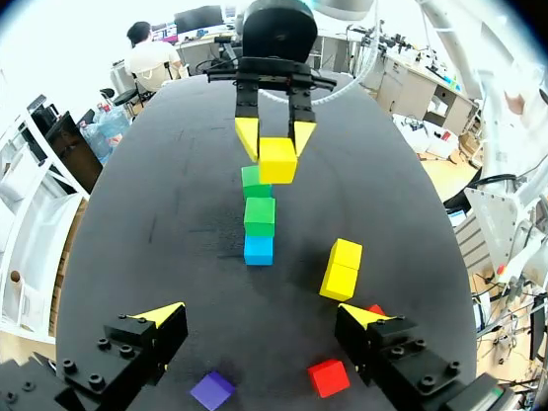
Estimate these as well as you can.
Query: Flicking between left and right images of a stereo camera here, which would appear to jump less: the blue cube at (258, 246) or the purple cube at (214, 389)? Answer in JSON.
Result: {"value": "the blue cube"}
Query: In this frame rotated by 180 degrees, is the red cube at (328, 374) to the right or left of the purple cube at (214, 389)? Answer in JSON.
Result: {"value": "left"}
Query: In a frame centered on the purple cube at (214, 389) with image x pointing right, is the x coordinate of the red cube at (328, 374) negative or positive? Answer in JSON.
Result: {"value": "positive"}
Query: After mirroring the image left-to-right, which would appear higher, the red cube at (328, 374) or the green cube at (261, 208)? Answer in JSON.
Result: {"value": "the green cube"}
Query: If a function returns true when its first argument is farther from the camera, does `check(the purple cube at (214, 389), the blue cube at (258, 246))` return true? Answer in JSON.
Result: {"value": "no"}
